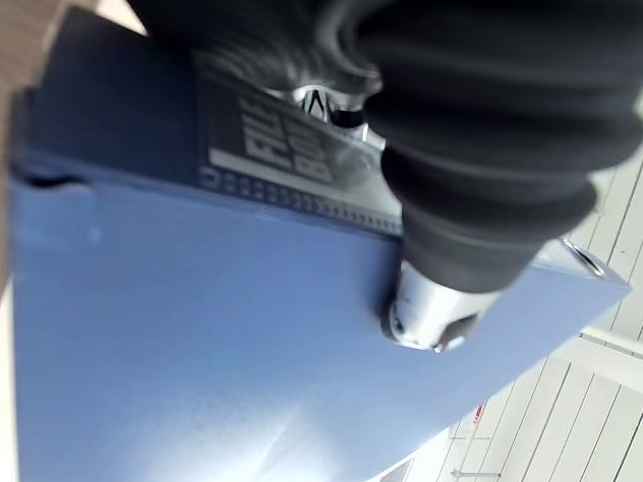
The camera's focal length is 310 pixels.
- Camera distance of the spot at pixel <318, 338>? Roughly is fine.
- 9cm.
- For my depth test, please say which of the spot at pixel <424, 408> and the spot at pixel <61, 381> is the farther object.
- The spot at pixel <424, 408>.
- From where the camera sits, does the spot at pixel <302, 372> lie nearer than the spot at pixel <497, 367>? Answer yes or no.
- Yes.
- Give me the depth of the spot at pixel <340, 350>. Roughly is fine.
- 10cm.
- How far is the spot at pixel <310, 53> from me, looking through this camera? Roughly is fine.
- 6cm.
